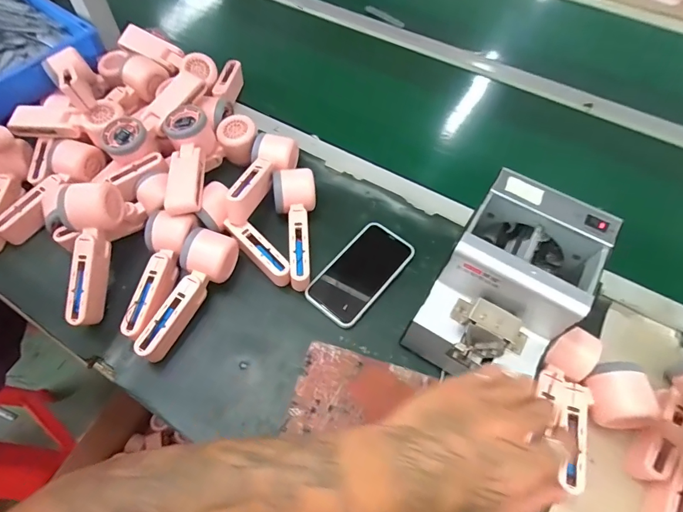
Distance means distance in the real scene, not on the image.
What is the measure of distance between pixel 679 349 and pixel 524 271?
27.5 centimetres

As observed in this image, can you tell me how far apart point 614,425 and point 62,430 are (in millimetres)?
1246

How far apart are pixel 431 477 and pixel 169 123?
1.662 feet

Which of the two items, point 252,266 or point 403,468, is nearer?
point 403,468

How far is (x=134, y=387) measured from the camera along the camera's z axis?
44.2cm

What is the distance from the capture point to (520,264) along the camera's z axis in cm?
38.2

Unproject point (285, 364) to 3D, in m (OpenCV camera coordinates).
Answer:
(-0.067, 0.126, 0.468)

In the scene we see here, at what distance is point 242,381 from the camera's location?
1.511ft

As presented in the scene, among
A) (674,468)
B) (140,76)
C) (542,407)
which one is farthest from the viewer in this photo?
(140,76)

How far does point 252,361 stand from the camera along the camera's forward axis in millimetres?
473

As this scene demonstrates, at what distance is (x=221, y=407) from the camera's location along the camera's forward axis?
0.446 metres

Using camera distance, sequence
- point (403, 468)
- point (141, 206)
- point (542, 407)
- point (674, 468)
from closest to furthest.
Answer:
point (403, 468)
point (542, 407)
point (674, 468)
point (141, 206)

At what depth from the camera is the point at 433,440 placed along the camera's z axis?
27.9 cm

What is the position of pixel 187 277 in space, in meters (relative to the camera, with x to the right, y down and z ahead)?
(-0.182, 0.025, 0.467)

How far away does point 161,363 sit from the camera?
18.30 inches

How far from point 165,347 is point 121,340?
0.066 metres

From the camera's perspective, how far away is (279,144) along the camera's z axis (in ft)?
1.820

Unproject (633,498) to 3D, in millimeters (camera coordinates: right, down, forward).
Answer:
(286, 239, 422)

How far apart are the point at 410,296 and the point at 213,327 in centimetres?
24.8

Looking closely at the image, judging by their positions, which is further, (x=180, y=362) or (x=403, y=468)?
(x=180, y=362)

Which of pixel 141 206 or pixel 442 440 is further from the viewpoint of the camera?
pixel 141 206

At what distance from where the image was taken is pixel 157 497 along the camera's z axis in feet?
0.897

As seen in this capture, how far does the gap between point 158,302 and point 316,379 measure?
20.7cm
